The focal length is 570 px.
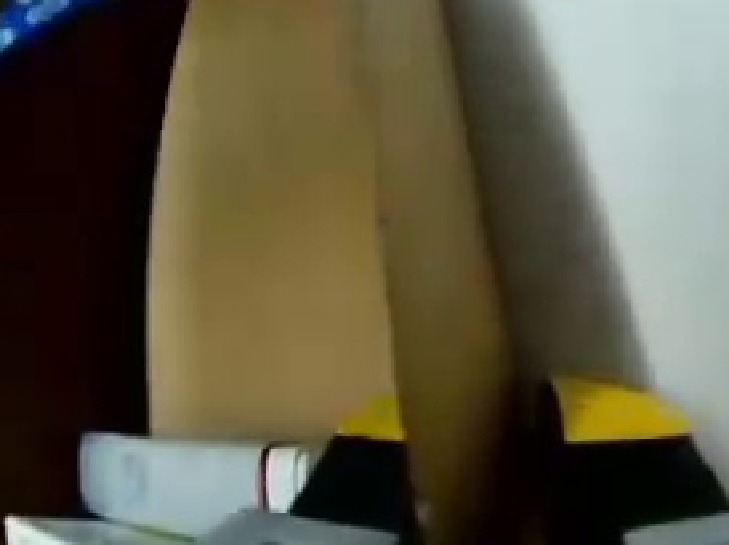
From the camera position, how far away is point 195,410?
0.601 ft

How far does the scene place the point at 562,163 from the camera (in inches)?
5.84

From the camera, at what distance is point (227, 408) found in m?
0.18

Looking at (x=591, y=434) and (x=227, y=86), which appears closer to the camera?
(x=591, y=434)

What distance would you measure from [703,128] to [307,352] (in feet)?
0.43

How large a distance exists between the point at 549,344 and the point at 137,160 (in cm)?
17.9

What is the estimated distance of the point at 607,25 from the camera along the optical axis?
15.2 centimetres

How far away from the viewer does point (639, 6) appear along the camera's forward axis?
14.8 cm

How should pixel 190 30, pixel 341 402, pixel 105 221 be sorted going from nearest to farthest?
pixel 341 402 → pixel 105 221 → pixel 190 30

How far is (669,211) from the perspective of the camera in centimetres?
13.1

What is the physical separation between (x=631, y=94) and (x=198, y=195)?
0.16m

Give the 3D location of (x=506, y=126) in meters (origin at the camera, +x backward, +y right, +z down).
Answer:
(-0.160, 0.042, -0.043)

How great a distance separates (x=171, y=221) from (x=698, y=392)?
0.19 metres

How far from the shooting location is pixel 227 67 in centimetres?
22.4

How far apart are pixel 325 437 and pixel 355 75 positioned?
12.1 centimetres

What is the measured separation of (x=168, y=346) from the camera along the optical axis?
0.642 feet

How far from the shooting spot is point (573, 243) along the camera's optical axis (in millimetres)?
142

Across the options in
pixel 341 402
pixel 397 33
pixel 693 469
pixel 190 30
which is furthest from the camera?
pixel 190 30

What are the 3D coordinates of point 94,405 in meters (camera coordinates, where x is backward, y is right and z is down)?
(-0.181, -0.097, 0.052)

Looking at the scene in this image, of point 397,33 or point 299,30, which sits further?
point 299,30

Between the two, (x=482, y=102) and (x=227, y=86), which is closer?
(x=482, y=102)

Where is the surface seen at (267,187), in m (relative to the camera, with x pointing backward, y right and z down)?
(-0.193, -0.034, -0.028)

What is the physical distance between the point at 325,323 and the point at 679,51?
0.442 feet
